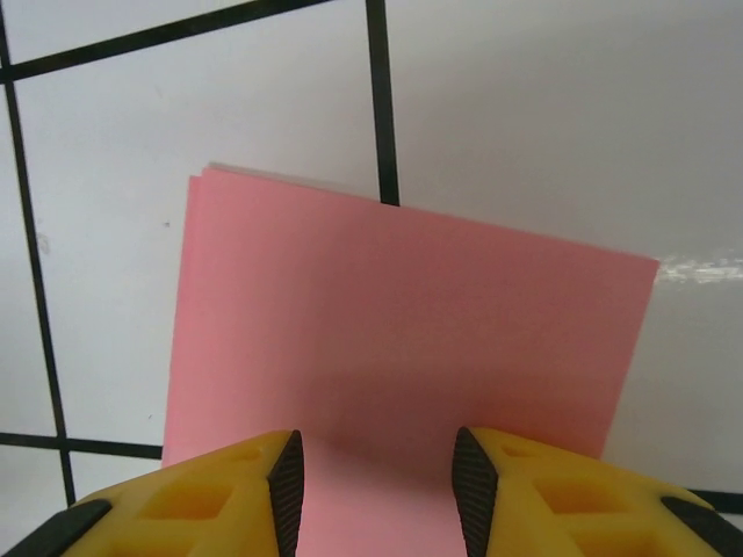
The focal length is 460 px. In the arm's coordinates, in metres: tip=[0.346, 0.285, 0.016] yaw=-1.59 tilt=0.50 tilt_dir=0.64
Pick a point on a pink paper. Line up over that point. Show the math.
Pink paper: at (375, 327)
Spot straight below the gripper: (388, 442)
Offset right in the picture ≈ -0.001 m
Offset up in the picture ≈ 0.025 m
Picture right, in the arm's axes = (cos(yaw), sin(yaw)) = (cos(-1.59), sin(-1.59)) = (-0.019, -1.000)
Picture up, in the arm's axes = (-sin(yaw), cos(yaw)) = (1.000, -0.019)
Move = offset right × picture right + offset up × picture up = -0.001 × (-0.019, -1.000) + 0.025 × (1.000, -0.019) = (0.025, 0.001) m
Target = tip + move = (0.346, 0.285) + (0.025, 0.001) = (0.371, 0.286) m
Length of the move = √(0.025² + 0.001²) = 0.025 m
Lined up before moving (within 0.02 m)? 0.025 ≥ 0.02, so no
